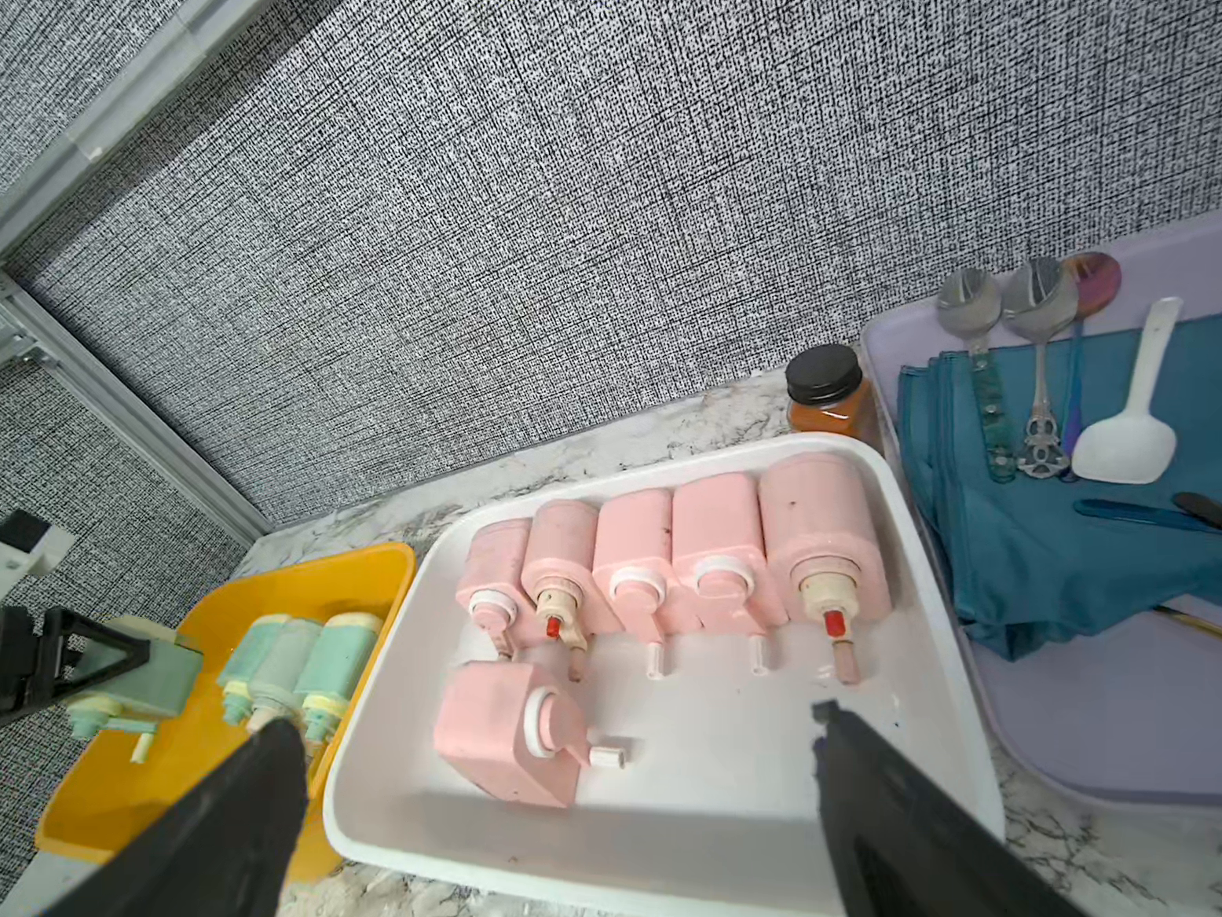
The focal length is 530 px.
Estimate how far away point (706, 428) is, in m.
0.53
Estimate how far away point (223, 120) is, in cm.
53.9
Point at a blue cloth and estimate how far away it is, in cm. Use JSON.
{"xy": [1050, 572], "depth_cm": 25.9}
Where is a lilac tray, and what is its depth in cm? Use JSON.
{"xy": [1144, 716], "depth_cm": 23.4}
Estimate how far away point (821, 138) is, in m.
0.45
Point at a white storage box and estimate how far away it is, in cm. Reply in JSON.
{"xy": [689, 837], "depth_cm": 28.6}
